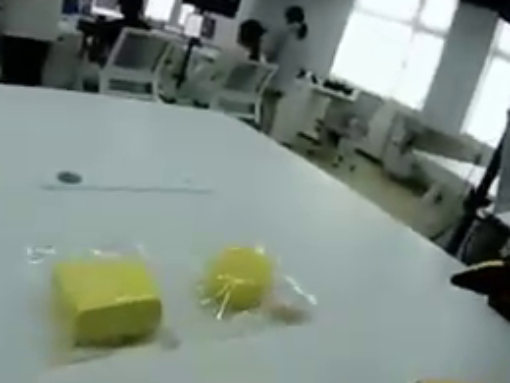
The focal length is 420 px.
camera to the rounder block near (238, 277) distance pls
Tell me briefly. Roughly 432 millimetres from the viewpoint.
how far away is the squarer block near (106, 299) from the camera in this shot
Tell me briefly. The depth is 333 millimetres.
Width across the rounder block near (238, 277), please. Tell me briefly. It's about 75 millimetres across.
